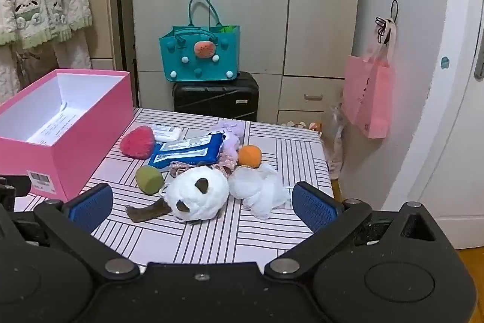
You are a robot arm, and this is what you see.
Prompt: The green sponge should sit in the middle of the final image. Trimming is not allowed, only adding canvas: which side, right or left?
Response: left

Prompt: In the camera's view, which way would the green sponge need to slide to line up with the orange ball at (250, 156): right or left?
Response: right

